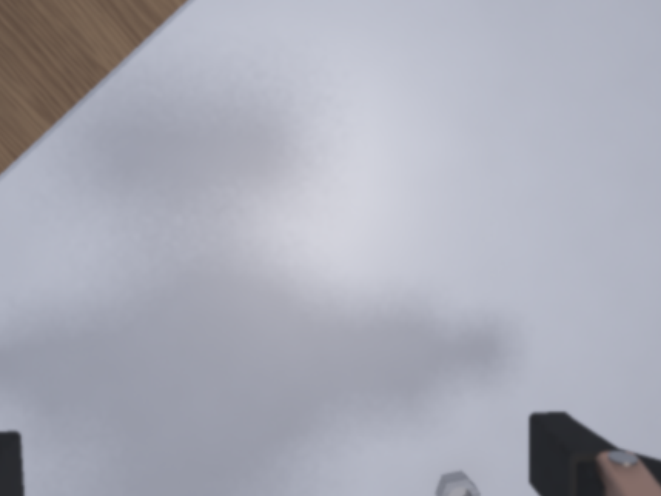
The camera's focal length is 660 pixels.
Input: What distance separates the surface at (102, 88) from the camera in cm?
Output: about 21.4 centimeters
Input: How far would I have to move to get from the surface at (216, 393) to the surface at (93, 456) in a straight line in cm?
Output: about 4.9 centimeters
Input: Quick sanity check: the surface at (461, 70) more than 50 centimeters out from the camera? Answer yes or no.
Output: no
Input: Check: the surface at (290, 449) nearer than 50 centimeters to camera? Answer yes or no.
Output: yes
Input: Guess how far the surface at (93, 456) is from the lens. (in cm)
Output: about 23.3 centimeters
